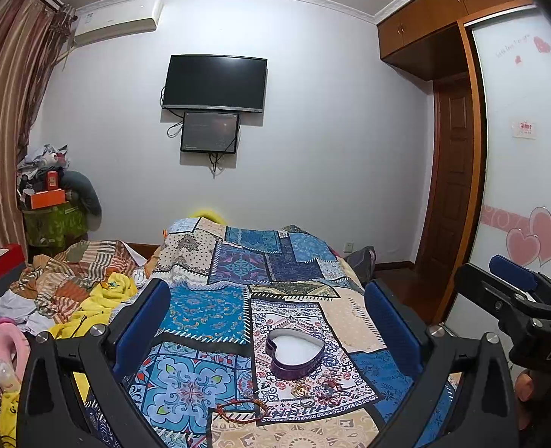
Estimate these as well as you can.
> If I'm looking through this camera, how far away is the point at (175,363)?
~11 inches
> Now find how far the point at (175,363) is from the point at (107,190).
~67 inches
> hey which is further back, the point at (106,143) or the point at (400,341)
the point at (106,143)
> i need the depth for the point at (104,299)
~21 inches
